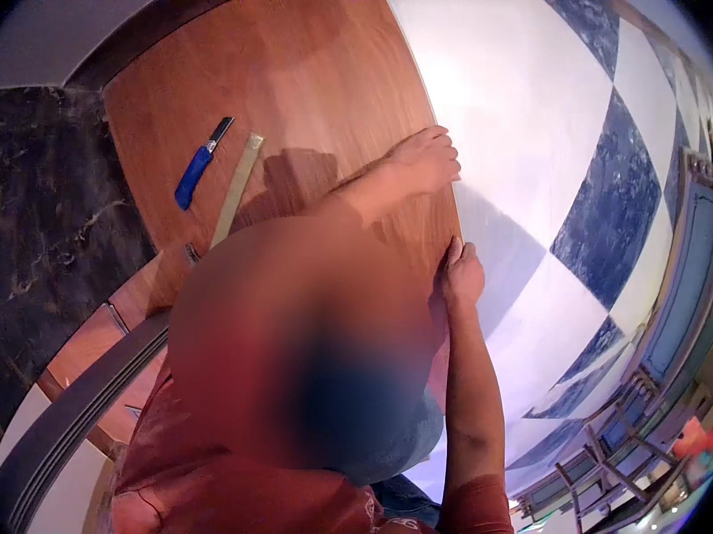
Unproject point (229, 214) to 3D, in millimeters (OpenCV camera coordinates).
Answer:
(-228, -95, 454)

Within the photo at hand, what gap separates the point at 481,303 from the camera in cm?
65.4

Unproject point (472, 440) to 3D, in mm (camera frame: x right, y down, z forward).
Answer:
(168, 246, 311)

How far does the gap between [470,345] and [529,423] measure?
1.170 meters

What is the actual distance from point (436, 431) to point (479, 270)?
34.5 centimetres

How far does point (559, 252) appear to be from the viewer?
1.951 feet

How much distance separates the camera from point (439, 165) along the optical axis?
387 millimetres

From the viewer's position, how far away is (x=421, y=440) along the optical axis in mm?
202

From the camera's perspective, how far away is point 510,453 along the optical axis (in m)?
1.144

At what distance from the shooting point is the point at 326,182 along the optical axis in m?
0.475

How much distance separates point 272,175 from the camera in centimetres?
45.5

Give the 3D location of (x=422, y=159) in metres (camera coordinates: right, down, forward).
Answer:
(0.100, -0.160, 0.381)

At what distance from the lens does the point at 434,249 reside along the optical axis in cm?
51.6

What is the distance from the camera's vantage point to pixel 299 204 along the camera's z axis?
1.588 ft
